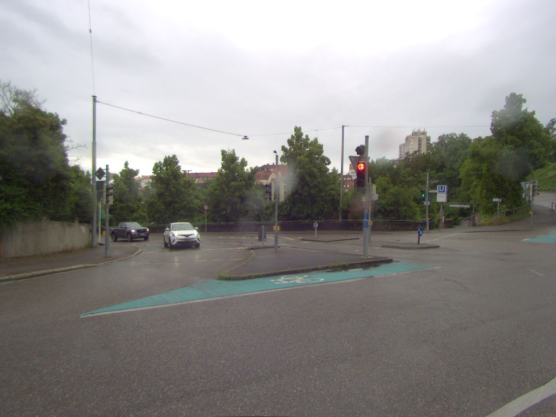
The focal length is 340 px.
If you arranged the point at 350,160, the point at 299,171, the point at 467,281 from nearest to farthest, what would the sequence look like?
the point at 467,281, the point at 350,160, the point at 299,171

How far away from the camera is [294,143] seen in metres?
34.8

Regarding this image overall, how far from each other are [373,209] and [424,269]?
78.4 ft

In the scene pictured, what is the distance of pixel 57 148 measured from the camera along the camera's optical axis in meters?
14.7

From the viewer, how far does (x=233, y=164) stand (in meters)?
39.3

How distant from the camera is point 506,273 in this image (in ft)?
28.7

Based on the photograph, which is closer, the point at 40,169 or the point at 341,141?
the point at 40,169

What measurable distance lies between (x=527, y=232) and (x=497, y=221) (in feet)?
32.0

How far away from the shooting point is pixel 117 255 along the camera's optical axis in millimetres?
14292

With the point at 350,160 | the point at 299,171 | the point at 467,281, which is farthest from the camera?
the point at 299,171

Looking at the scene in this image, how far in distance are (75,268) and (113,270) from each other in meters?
1.69

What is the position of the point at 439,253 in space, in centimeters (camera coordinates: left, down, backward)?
(-576, 156, -1259)

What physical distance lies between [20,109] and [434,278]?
14476mm

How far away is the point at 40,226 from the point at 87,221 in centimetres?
555

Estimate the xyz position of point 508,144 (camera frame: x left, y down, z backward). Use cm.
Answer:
(-2162, -580, -3349)

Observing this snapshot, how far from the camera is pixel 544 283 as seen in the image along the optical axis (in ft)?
24.8

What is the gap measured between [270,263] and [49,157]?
10434mm

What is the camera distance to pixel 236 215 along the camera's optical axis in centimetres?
4025

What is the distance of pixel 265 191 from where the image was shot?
15861mm

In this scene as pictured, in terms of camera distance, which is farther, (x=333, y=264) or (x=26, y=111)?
(x=26, y=111)

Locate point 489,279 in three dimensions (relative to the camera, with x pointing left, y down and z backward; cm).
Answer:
(-475, 154, -801)

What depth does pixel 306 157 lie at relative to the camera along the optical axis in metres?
32.9

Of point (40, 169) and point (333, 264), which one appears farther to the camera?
point (40, 169)
